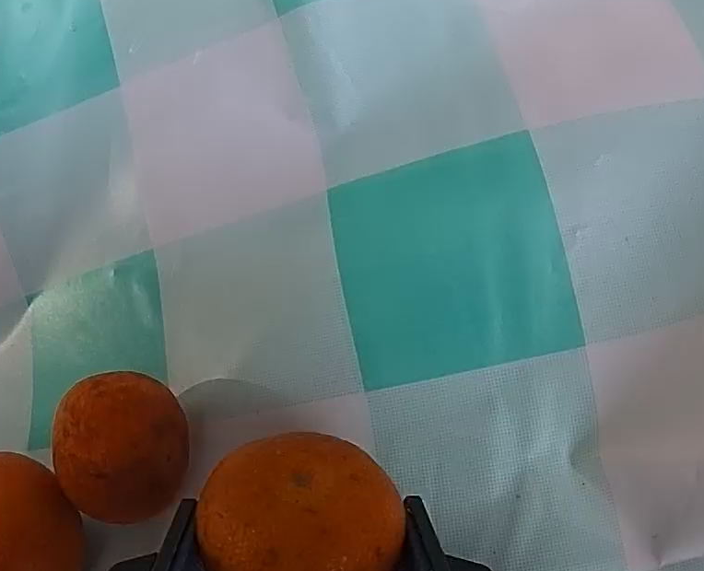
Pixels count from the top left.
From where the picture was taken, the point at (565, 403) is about 0.130 m away.
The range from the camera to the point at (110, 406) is 0.121 m.
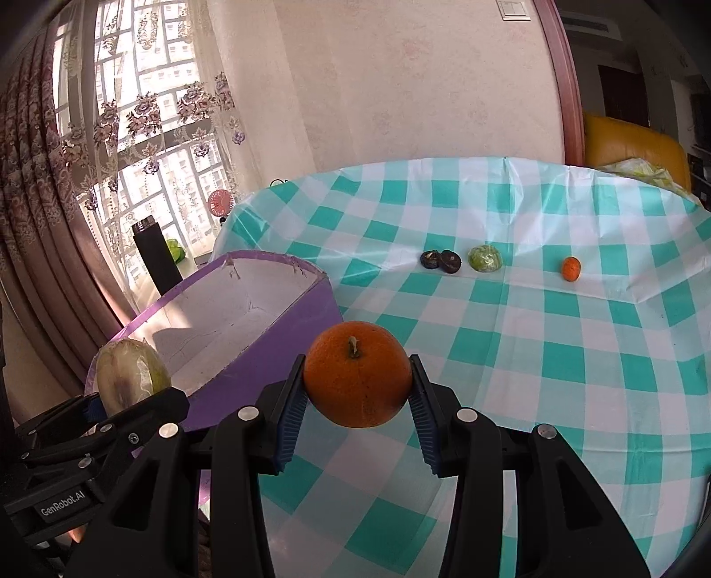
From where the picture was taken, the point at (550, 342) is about 0.271 m away.
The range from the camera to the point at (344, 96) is 0.871 m.
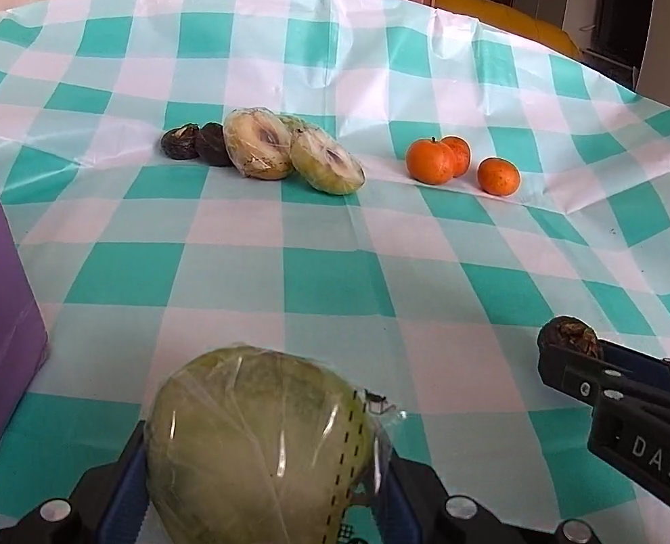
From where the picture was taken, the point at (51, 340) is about 0.159 m away.
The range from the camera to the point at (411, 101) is 0.426 m.
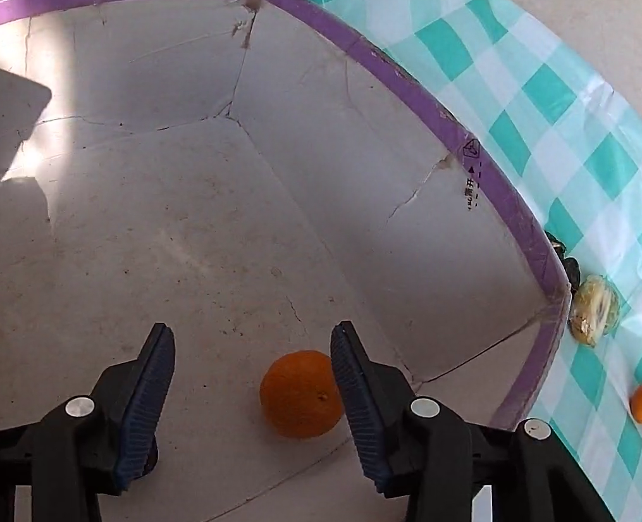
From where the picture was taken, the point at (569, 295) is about 0.131 m away.
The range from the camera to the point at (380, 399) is 0.086 m.
